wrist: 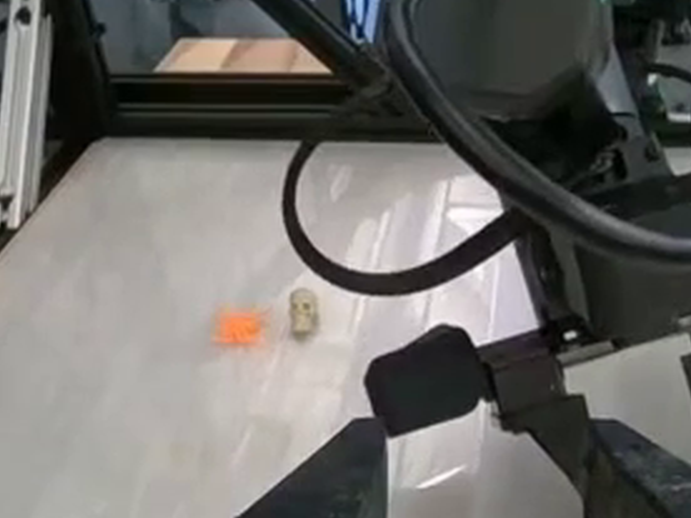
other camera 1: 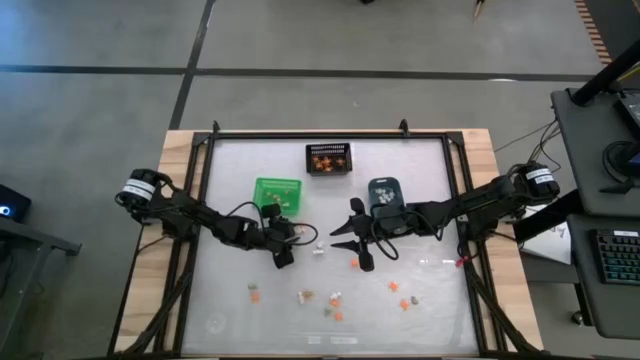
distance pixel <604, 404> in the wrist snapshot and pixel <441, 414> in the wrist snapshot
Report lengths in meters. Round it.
0.12
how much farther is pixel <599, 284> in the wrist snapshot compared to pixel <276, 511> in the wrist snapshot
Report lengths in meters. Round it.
0.15
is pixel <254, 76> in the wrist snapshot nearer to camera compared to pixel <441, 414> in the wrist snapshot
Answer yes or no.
no
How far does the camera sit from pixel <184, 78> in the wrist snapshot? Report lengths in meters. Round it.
0.62
